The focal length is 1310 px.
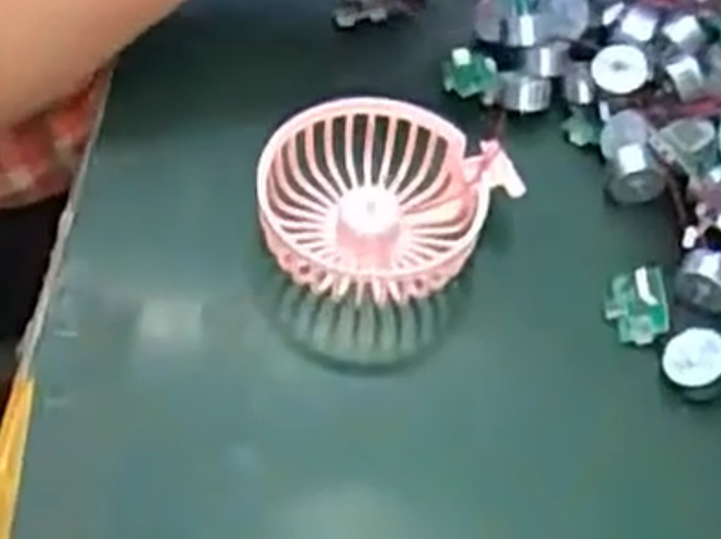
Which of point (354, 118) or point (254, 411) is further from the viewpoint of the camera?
point (354, 118)

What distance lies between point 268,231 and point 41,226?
12.10 inches

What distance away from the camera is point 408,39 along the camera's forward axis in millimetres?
598

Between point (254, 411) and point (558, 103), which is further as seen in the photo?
point (558, 103)

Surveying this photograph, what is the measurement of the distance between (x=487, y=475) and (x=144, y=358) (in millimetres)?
134

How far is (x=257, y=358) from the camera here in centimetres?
49.7

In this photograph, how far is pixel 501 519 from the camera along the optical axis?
470 mm

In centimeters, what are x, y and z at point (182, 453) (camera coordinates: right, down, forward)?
(-6.4, 6.6, 47.2)

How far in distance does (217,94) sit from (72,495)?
207 mm

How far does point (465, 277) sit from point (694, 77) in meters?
0.129

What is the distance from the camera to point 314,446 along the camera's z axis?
0.479m

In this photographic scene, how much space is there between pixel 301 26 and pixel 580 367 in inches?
8.47

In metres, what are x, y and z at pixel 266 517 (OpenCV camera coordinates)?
(-0.033, 0.087, 0.464)

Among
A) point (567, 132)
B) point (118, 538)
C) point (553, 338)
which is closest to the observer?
point (118, 538)

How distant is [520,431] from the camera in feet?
1.609

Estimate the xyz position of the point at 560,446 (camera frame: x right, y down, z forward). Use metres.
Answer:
(0.074, 0.065, 0.489)

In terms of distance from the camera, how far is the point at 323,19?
1.997 feet

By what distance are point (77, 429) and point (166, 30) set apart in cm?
22.0

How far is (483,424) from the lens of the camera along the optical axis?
1.611 feet

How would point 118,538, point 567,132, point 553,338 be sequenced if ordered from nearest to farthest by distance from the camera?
1. point 118,538
2. point 553,338
3. point 567,132

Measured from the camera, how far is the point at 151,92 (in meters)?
0.599

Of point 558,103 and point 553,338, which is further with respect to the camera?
point 558,103

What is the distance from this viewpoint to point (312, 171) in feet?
1.767
